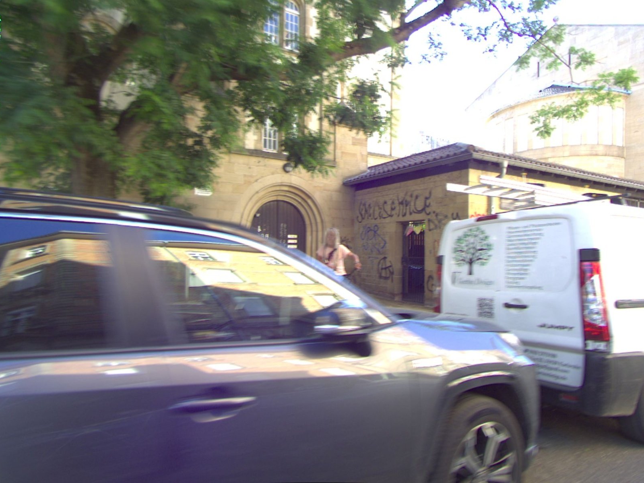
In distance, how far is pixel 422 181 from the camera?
9954 mm

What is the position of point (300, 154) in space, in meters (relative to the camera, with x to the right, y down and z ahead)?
(-0.38, -1.47, 6.99)

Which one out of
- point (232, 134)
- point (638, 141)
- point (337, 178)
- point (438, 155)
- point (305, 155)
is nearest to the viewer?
point (232, 134)

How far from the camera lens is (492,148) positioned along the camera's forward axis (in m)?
8.82

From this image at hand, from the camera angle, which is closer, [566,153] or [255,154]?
[255,154]

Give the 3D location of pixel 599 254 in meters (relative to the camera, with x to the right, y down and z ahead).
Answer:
(2.15, 0.10, 3.08)

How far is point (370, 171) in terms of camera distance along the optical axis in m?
11.1

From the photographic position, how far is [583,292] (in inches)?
122

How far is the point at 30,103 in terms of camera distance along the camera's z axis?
9.11 ft

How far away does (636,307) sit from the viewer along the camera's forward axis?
3127mm

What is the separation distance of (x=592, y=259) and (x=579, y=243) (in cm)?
15

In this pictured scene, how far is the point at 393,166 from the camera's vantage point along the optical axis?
10.3 meters

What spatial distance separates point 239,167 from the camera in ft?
35.2

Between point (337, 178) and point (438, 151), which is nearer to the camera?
point (438, 151)

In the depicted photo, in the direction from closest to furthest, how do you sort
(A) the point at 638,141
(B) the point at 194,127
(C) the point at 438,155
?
(B) the point at 194,127, (C) the point at 438,155, (A) the point at 638,141

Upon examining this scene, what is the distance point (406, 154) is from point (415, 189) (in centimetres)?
171

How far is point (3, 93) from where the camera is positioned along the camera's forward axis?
2940 millimetres

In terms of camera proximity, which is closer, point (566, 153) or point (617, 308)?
point (617, 308)

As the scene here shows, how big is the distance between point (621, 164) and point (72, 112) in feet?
93.6

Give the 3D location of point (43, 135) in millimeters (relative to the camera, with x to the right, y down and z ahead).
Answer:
(-2589, -947, 3675)

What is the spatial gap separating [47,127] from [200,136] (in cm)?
171

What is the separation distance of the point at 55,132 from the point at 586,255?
4857 millimetres

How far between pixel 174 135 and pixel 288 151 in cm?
246
